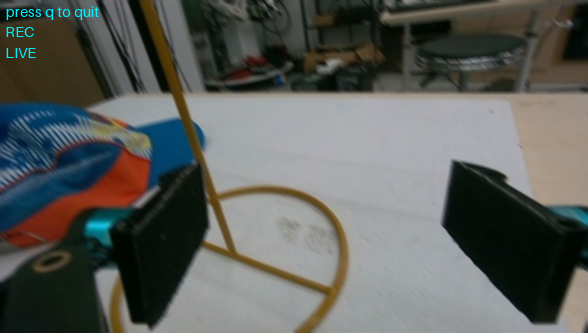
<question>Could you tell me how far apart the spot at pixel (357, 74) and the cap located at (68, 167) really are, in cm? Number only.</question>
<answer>170.8</answer>
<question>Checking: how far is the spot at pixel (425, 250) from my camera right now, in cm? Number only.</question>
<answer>19.2</answer>
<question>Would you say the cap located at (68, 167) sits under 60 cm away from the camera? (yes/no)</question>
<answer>yes</answer>
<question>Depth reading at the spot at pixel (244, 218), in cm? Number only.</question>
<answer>24.9</answer>
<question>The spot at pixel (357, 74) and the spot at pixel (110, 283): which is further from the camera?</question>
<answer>spot at pixel (357, 74)</answer>
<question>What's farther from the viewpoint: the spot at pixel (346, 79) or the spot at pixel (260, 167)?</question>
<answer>spot at pixel (346, 79)</answer>
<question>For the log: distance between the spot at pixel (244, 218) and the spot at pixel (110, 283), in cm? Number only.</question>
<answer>10.4</answer>
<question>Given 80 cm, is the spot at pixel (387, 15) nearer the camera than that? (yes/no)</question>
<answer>no</answer>
